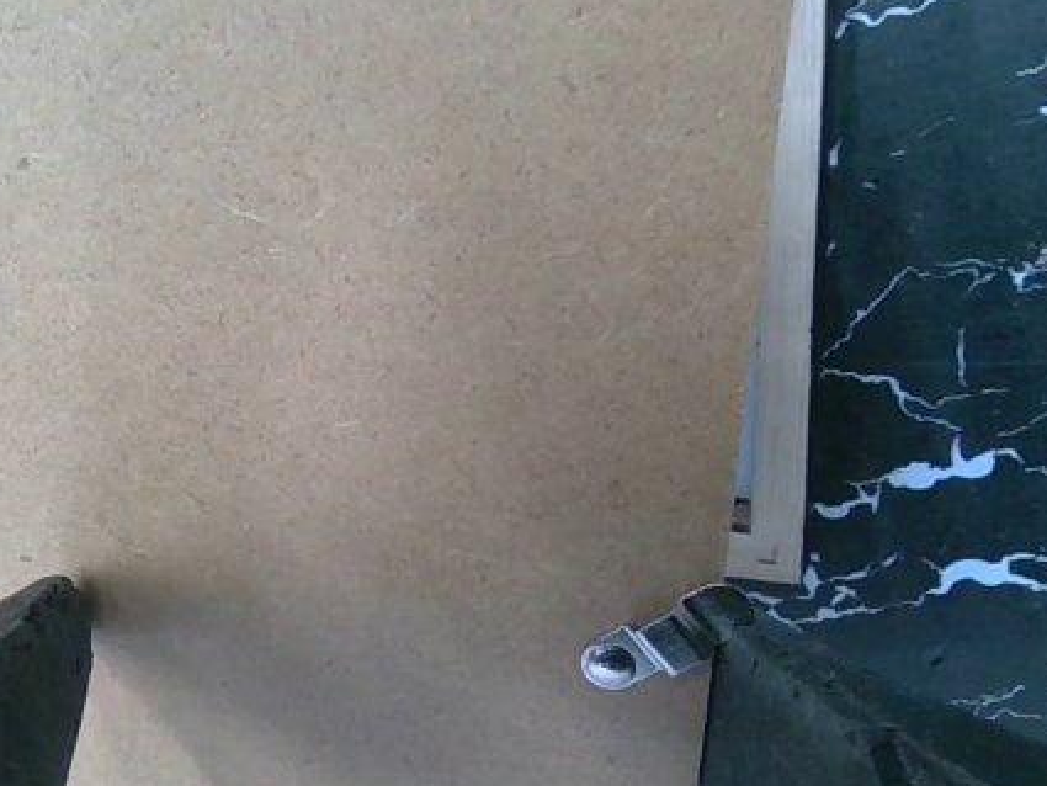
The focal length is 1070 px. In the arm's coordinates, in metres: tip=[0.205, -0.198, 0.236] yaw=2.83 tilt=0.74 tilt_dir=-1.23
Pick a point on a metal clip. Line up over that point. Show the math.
Metal clip: at (663, 646)
Where the gripper would land: (377, 597)
Error right in the picture ≈ 0.040 m
Error up in the picture ≈ 0.001 m
Picture right, in the arm's axes = (cos(yaw), sin(yaw)) = (cos(2.83), sin(2.83)) = (-0.952, 0.307)
Picture up, in the arm's axes = (-sin(yaw), cos(yaw)) = (-0.307, -0.952)
Move = error right * picture right + error up * picture up = 0.040 * (-0.952, 0.307) + 0.001 * (-0.307, -0.952) = (-0.038, 0.011) m
New position = tip + move = (0.205, -0.198) + (-0.038, 0.011) = (0.167, -0.187) m
Length of the move = sqrt((-0.038)^2 + 0.011^2) = 0.040 m
Lined up before the move (within 0.02 m)? 0.040 >= 0.02, so no
